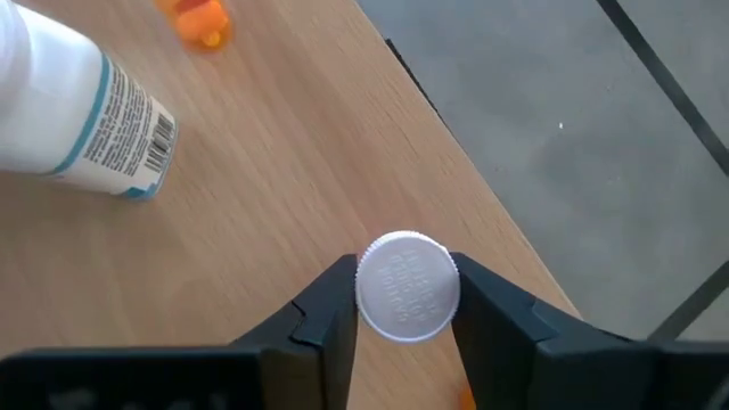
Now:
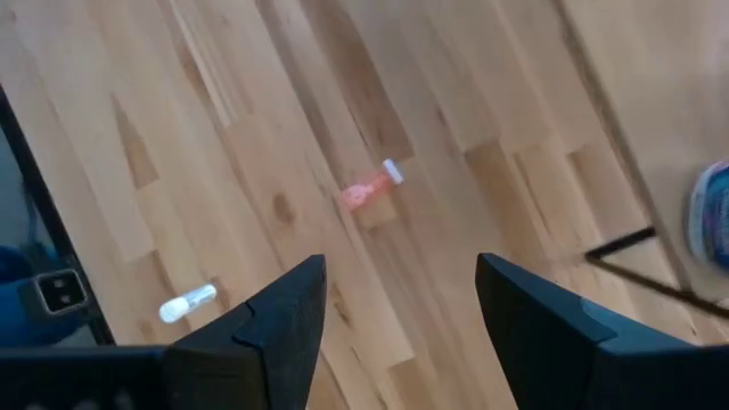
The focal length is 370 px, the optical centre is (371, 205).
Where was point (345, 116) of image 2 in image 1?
out of view
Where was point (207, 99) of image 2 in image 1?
out of view
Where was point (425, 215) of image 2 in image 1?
out of view
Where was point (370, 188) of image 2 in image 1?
out of view
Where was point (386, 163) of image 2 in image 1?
out of view
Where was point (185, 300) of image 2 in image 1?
out of view
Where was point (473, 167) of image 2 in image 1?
out of view
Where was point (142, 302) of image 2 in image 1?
out of view
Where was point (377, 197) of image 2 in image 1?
out of view
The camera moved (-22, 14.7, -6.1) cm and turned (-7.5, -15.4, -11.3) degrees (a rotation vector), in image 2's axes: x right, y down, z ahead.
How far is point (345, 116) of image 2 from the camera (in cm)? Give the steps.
In image 1: out of view, so can't triangulate
Depth by eye ~ 38.9 cm
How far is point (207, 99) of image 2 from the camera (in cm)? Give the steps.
In image 1: out of view, so can't triangulate
Depth by eye ~ 40.3 cm
